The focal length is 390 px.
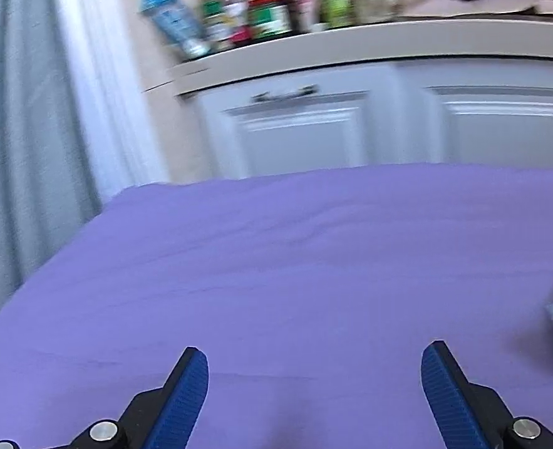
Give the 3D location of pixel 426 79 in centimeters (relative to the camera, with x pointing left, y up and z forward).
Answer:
(-24.6, 25.1, 58.2)

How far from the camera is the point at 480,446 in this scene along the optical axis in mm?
63

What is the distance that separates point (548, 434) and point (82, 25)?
0.698m

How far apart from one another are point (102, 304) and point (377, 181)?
30.1cm

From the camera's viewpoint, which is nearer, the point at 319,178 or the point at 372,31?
the point at 319,178

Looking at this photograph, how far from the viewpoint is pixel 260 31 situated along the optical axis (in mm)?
679

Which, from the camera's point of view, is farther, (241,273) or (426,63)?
(426,63)

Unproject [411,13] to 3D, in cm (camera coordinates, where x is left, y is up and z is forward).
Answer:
(-23.7, 39.7, 60.3)

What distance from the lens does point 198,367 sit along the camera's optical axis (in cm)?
10.7

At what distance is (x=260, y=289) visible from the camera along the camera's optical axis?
0.927 feet

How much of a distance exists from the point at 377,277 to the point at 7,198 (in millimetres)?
441

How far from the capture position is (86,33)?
518 millimetres

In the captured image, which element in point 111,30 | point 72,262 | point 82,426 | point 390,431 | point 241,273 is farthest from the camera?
point 111,30

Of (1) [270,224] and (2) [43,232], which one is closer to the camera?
(1) [270,224]

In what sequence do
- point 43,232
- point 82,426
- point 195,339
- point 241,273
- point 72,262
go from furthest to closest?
point 43,232
point 72,262
point 241,273
point 195,339
point 82,426

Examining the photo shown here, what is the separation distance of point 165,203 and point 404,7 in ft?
1.887

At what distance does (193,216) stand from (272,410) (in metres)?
0.272

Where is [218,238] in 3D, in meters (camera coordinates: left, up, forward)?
(0.056, -0.013, 0.368)

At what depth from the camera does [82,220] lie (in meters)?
0.532

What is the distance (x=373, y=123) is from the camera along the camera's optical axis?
2.125ft

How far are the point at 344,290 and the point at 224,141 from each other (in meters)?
0.569

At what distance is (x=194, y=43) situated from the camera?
67.2 centimetres

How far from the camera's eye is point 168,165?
711 millimetres
